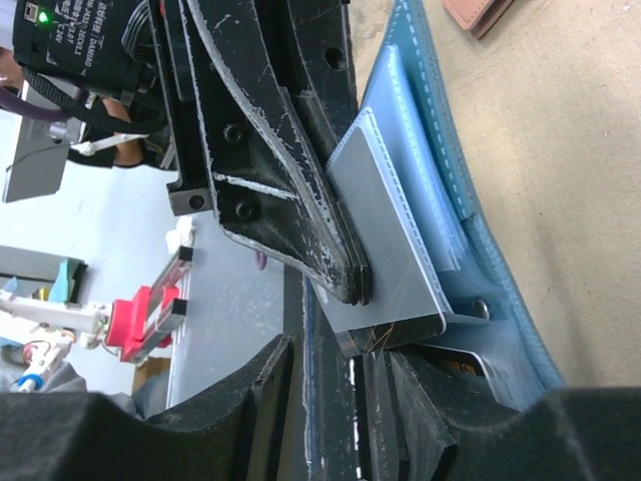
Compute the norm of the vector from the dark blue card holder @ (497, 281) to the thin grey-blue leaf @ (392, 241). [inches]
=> roughly 1.0 inches
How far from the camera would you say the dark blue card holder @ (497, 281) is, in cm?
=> It's 9.4 centimetres away.
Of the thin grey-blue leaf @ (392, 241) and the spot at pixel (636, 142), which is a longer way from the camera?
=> The spot at pixel (636, 142) is further.
